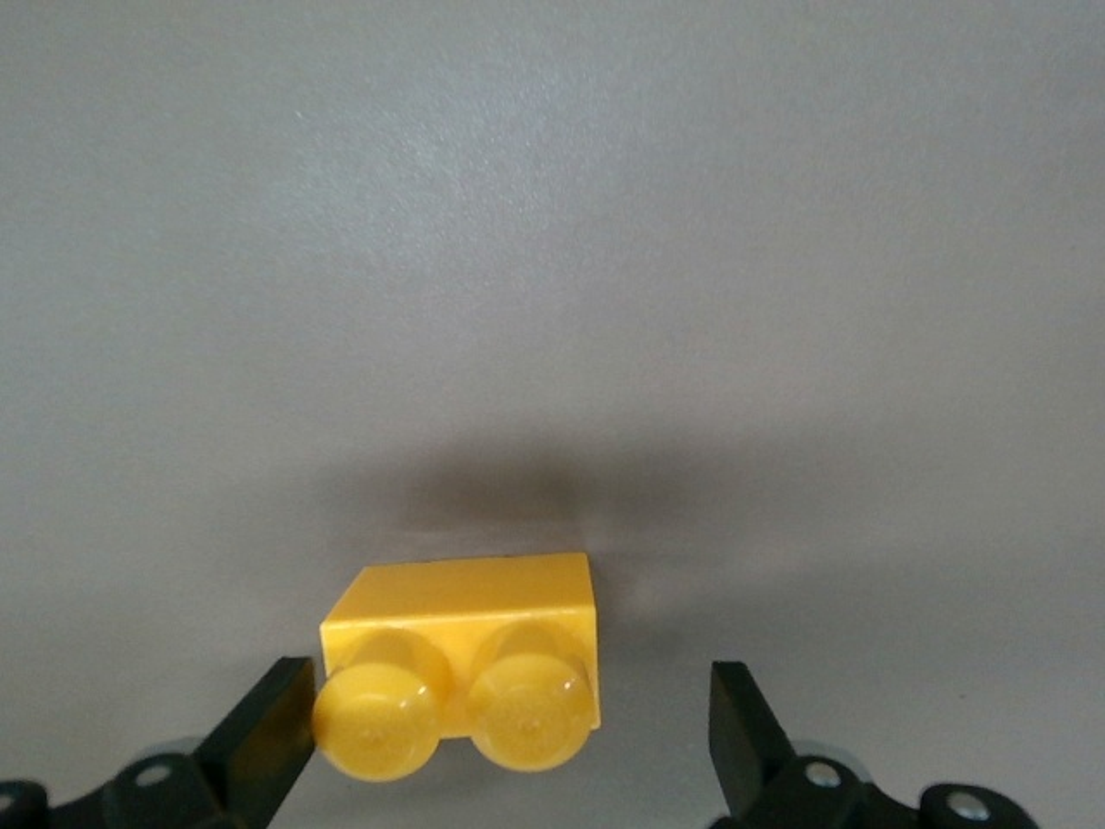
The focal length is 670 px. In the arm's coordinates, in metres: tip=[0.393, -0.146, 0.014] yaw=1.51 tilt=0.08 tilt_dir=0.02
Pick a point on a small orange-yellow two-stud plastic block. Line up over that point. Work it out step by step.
Small orange-yellow two-stud plastic block: at (477, 648)
Going straight down, the gripper lands at: (515, 675)
Gap right in the picture ~ -0.008 m
Gap up in the picture ~ 0.012 m
Picture right, in the arm's axes = (cos(yaw), sin(yaw)) = (cos(1.51), sin(1.51)) = (0.061, 0.998)
Picture up, in the arm's axes = (-sin(yaw), cos(yaw)) = (-0.998, 0.061)
Move = gap right * picture right + gap up * picture up = -0.008 * (0.061, 0.998) + 0.012 * (-0.998, 0.061) = (-0.012, -0.007) m
Target = tip + move = (0.393, -0.146) + (-0.012, -0.007) = (0.381, -0.153) m
Length of the move = sqrt((-0.012)**2 + (-0.007)**2) = 0.014 m
Lined up to begin with (within 0.02 m)? 0.014 < 0.02, so yes
